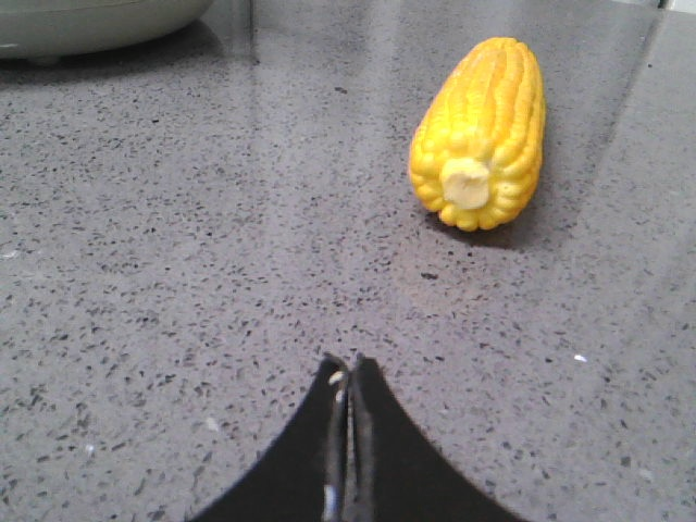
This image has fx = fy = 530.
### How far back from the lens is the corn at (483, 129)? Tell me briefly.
0.192 meters or so.

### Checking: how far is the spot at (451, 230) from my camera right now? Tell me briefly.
Maybe 0.220 meters.

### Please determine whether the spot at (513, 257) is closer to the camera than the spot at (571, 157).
Yes.

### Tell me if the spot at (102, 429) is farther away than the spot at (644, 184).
No.

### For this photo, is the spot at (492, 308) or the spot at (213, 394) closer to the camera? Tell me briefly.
The spot at (213, 394), it seems.

